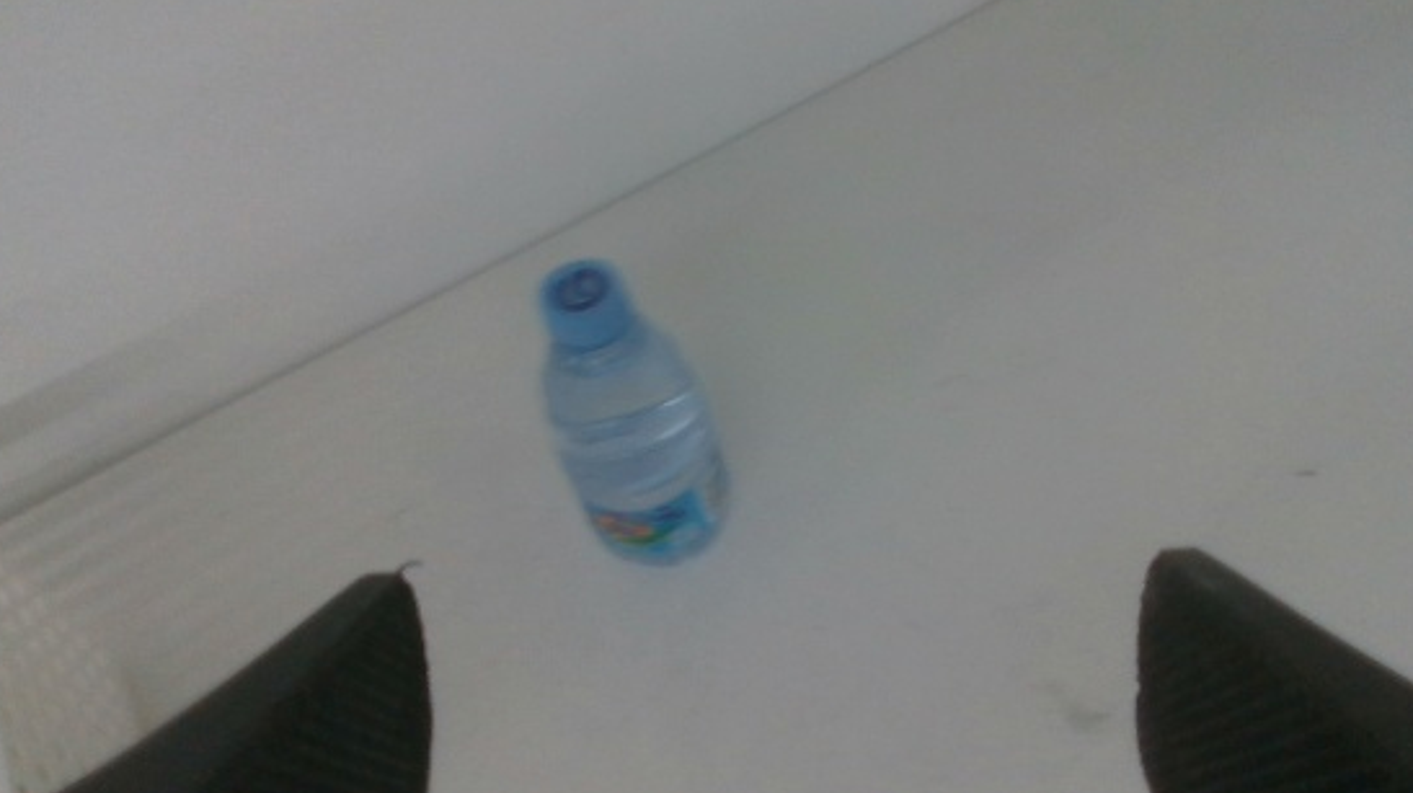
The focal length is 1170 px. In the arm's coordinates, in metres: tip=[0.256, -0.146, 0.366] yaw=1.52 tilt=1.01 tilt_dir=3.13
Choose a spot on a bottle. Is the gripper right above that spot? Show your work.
Bottle: pixel (634, 435)
Going straight down, the gripper lands: below the picture
Gap right in the picture ≈ -0.064 m
Gap up in the picture ≈ 0.189 m
Picture right, in the arm's axes = (cos(yaw), sin(yaw)) = (cos(1.52), sin(1.52)) = (0.051, 0.999)
Picture up, in the arm's axes = (-sin(yaw), cos(yaw)) = (-0.999, 0.051)
Move = gap right × picture right + gap up × picture up = -0.064 × (0.051, 0.999) + 0.189 × (-0.999, 0.051) = (-0.192, -0.054) m
New position = tip + move = (0.256, -0.146) + (-0.192, -0.054) = (0.064, -0.200) m
Distance to move = √((-0.192)² + (-0.054)²) = 0.199 m
Lined up (within 0.02 m)? 0.199 ≥ 0.02, so no
